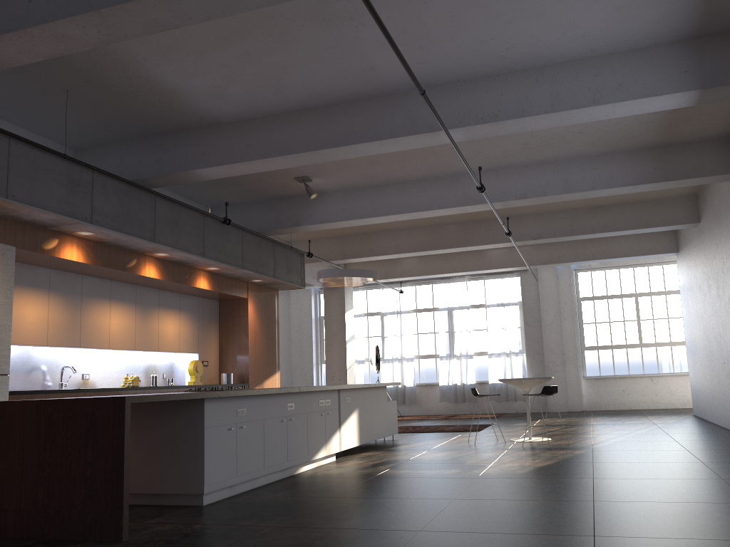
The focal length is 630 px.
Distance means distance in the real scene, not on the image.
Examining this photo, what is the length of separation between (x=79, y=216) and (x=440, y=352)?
1235 cm

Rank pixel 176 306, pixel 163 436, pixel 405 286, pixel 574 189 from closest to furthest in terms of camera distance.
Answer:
pixel 163 436 → pixel 574 189 → pixel 176 306 → pixel 405 286

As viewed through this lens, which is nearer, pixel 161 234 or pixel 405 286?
pixel 161 234

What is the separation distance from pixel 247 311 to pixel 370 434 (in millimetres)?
2922

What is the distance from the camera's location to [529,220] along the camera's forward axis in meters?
11.8

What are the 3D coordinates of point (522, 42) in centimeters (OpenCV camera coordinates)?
(118, -222, 571)

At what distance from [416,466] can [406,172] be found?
13.7 ft

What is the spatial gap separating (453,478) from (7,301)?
15.2 feet

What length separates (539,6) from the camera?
5.17m

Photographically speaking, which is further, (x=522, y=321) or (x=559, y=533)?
(x=522, y=321)

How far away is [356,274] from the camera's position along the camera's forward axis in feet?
33.1

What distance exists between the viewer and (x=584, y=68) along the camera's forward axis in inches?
237

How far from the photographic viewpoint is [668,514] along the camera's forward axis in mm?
4331

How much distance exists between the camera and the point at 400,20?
208 inches

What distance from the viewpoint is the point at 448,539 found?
12.8 ft

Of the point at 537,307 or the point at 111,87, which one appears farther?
the point at 537,307

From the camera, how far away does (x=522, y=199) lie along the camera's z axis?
29.5 ft

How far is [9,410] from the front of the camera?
15.2 feet

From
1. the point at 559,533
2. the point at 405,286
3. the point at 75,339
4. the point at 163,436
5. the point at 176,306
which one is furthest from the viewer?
the point at 405,286

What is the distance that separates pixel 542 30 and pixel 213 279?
237 inches

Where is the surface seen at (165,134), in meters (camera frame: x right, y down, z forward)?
(-2.66, -1.80, 7.41)

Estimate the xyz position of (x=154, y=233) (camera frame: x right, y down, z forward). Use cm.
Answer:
(-282, -63, 749)

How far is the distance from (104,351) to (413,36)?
571 cm
